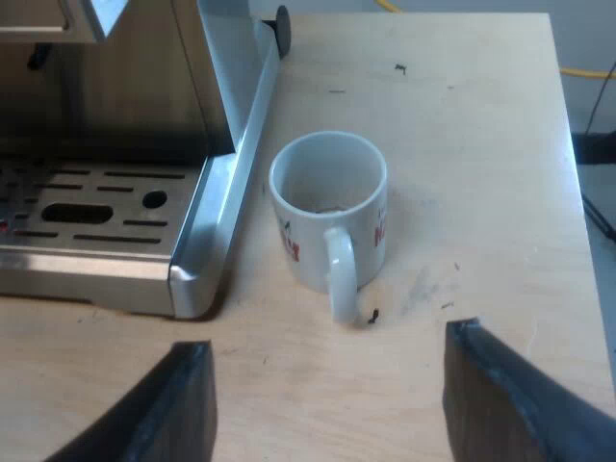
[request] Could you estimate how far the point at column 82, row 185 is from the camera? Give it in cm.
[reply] 46.6 centimeters
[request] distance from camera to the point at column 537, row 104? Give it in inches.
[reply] 22.4 inches
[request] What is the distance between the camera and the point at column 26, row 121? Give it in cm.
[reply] 48.6 centimeters
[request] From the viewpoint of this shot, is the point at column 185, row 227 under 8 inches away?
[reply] no
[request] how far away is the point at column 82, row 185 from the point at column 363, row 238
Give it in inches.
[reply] 9.0 inches
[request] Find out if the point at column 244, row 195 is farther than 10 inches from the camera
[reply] yes
